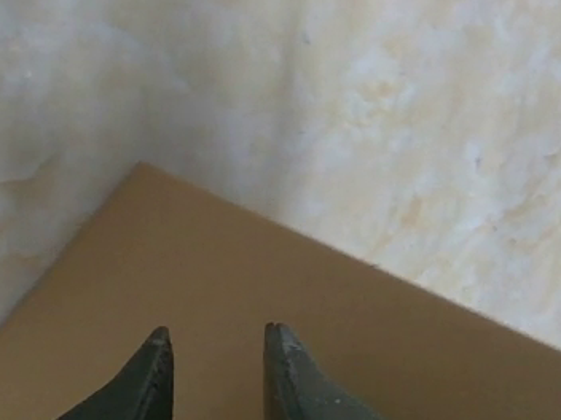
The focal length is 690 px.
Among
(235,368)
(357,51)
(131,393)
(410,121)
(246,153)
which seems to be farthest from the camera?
(410,121)

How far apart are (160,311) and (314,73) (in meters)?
0.139

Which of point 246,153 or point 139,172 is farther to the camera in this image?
point 246,153

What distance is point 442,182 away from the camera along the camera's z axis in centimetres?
38.9

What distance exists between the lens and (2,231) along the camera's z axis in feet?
0.745

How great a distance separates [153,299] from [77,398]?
3.8cm

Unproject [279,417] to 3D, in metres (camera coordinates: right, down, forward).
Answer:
(0.000, 0.033, 0.108)

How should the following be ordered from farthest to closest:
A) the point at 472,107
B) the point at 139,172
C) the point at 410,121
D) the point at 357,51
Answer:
the point at 472,107
the point at 410,121
the point at 357,51
the point at 139,172

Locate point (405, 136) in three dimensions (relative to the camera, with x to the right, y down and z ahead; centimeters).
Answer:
(6.2, -3.7, 35.6)

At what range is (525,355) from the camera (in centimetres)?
17.1

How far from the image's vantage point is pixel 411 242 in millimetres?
386

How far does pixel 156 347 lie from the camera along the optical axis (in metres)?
0.128

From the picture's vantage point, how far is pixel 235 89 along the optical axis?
0.276m

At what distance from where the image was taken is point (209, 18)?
0.850ft

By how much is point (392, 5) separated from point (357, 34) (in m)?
0.025

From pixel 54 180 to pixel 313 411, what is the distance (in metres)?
0.166

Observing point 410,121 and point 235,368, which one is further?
point 410,121

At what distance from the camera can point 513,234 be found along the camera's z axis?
459 millimetres

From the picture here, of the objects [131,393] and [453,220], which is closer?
[131,393]

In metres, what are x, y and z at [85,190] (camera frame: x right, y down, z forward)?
(-0.071, -0.007, 0.244)

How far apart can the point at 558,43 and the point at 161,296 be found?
317mm

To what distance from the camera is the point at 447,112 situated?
1.224 ft
